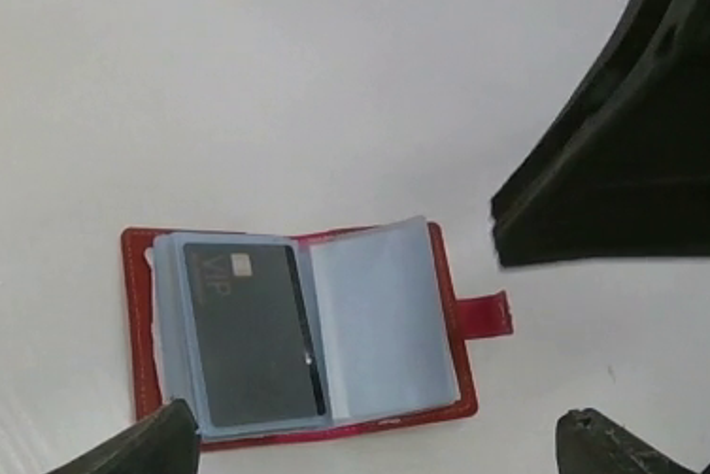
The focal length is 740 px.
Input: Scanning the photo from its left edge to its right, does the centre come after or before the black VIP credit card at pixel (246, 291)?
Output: after
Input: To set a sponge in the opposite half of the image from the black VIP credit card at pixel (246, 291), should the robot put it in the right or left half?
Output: right
